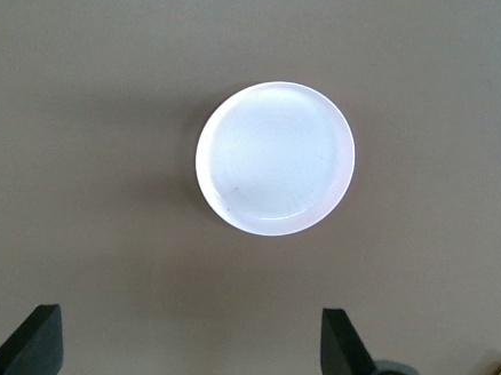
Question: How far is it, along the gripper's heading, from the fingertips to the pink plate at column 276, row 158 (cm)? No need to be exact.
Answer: 37 centimeters

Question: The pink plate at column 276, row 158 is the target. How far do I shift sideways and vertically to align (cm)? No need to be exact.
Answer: 8 centimeters right, 2 centimeters up

